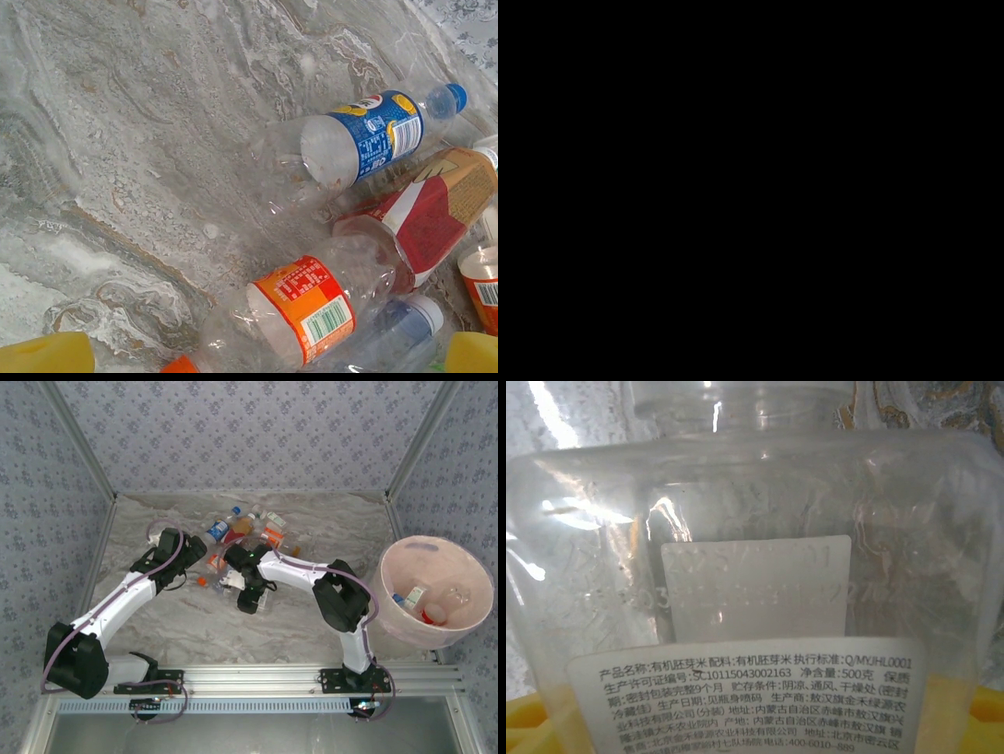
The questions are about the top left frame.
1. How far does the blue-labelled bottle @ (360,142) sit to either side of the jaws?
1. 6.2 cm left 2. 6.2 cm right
2
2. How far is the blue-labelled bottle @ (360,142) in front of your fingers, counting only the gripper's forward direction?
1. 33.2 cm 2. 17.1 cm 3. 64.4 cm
2
